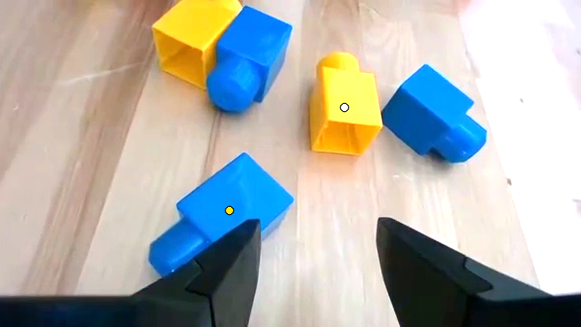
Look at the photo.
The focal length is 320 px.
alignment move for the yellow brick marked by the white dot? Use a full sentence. To aim the arm at the yellow brick marked by the white dot, jog it 0.7 in to the right and 1.2 in up.
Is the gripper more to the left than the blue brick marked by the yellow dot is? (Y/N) N
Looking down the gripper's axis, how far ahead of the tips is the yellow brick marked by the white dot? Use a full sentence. The axial distance from the jaws to the yellow brick marked by the white dot is 2.8 in.
